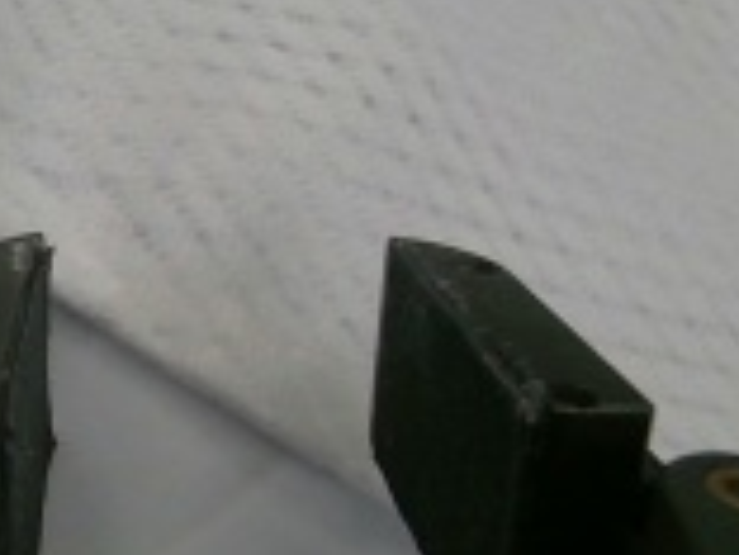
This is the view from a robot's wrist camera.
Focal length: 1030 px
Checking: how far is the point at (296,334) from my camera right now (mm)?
approx. 125 mm
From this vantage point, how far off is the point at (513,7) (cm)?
approx. 16 cm
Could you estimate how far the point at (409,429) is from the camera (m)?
approx. 0.09 m
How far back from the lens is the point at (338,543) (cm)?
approx. 12 cm
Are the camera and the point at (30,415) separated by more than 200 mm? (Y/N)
N
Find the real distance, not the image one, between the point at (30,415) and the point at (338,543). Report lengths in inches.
approx. 2 in
